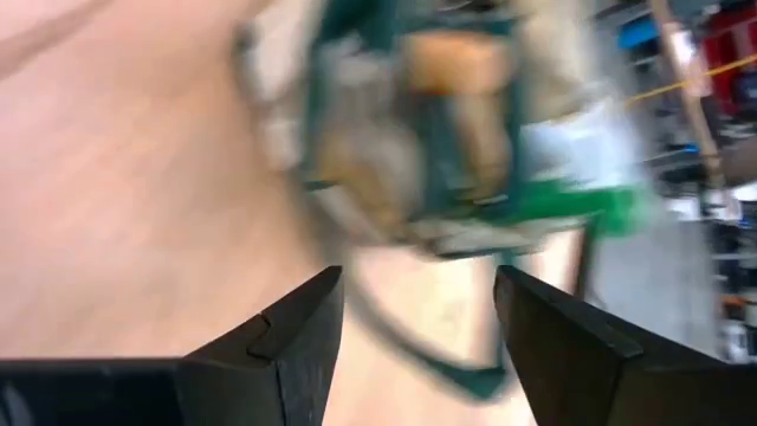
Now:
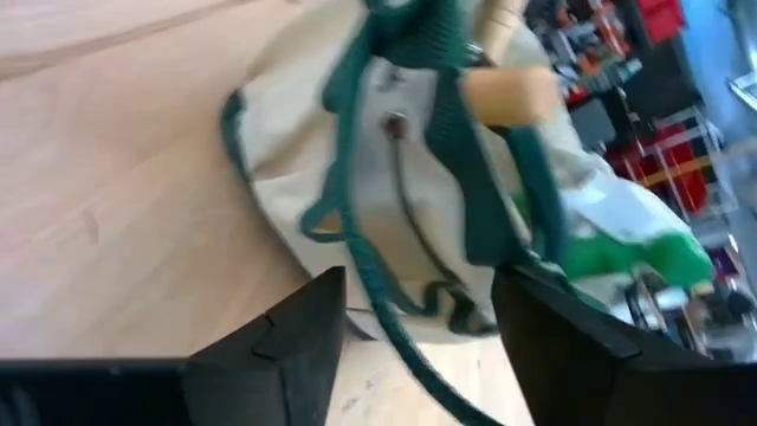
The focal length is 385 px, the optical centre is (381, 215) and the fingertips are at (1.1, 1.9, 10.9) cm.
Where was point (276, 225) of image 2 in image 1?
[284, 167]
